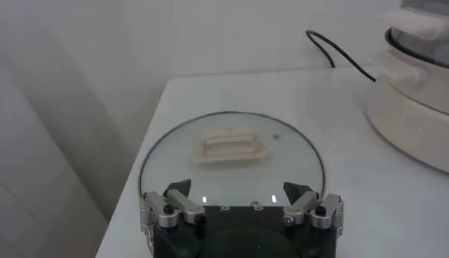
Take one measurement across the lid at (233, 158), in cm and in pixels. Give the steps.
Real size ≈ 28.0 cm
Edges: (147, 156), (321, 161)
Apparent size = √((321 − 147)² + (161 − 156)²) = 174 px
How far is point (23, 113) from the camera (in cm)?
47.8
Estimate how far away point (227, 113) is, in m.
0.466
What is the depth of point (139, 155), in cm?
39.1
